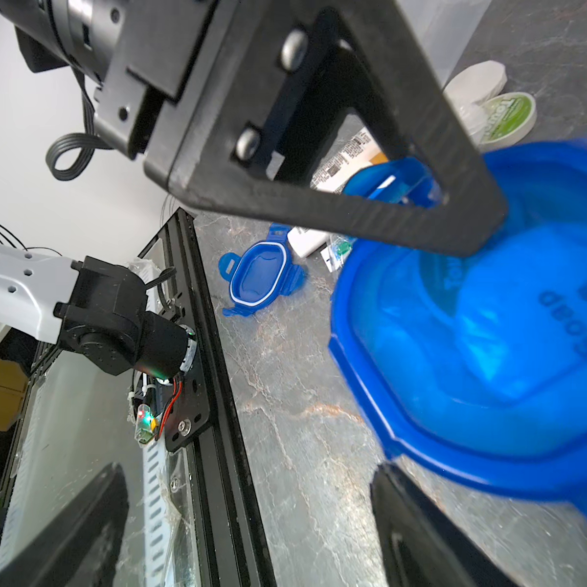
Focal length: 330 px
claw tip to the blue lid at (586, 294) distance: 9 centimetres
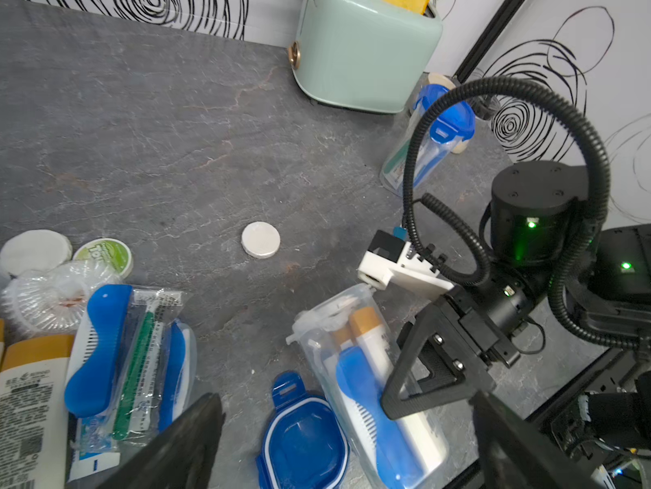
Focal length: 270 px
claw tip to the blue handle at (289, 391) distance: 21 centimetres
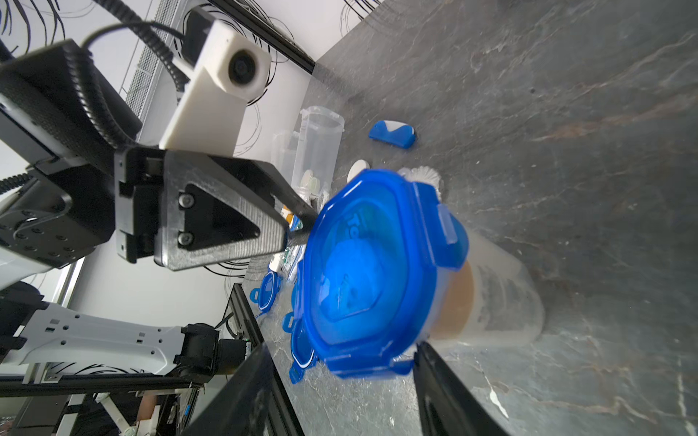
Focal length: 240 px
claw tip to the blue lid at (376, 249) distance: 4 centimetres
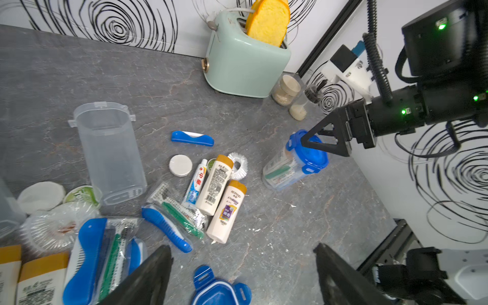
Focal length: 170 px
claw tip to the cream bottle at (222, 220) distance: 24 centimetres
